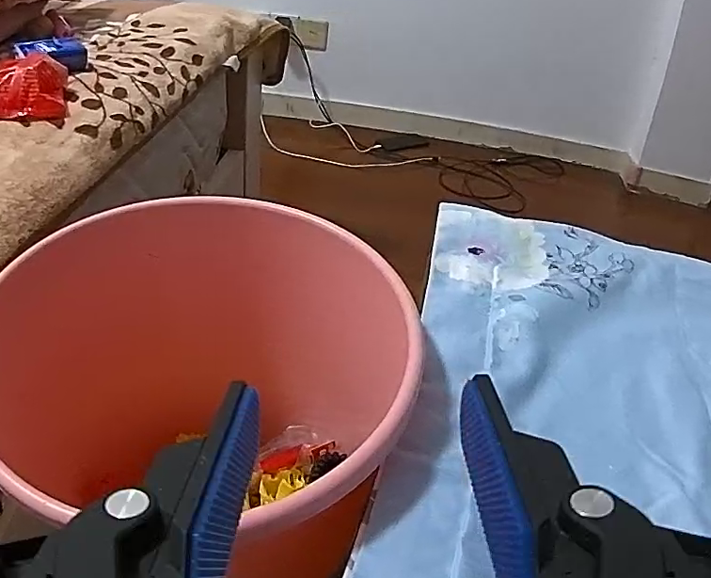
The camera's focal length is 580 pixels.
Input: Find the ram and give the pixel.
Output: not in the image
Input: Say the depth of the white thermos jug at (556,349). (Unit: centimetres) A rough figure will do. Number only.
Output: not in this picture
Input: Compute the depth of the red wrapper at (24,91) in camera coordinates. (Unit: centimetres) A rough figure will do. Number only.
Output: 45
